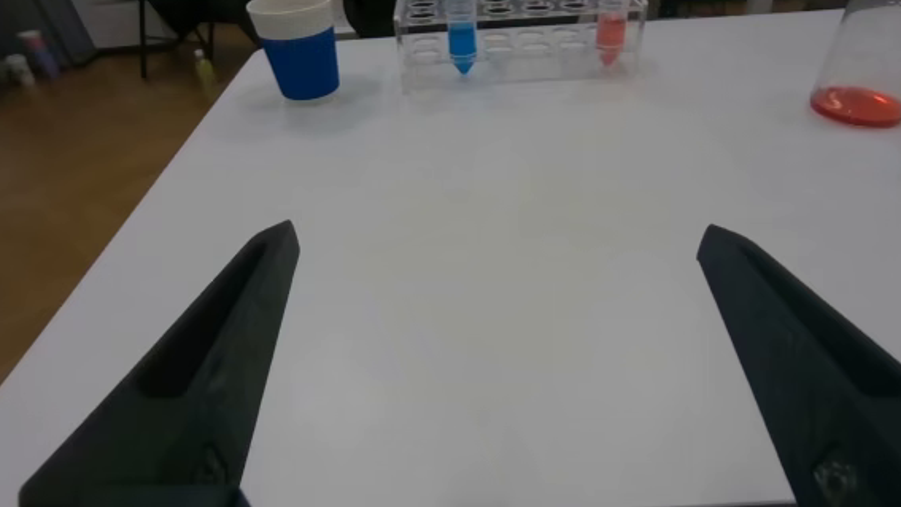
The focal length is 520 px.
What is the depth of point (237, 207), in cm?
38.5
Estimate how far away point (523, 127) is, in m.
0.452
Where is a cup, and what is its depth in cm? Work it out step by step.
Pixel: (293, 13)
Edges: (265, 48), (334, 41)
Span in pixels = sqrt((334 - 265)**2 + (48 - 41)**2) = 69 px
Physical span ~ 6.3 cm
Distance = focal length * physical span / span in pixels = 520 * 6.3 / 69 = 47.5 cm
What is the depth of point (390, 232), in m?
0.354
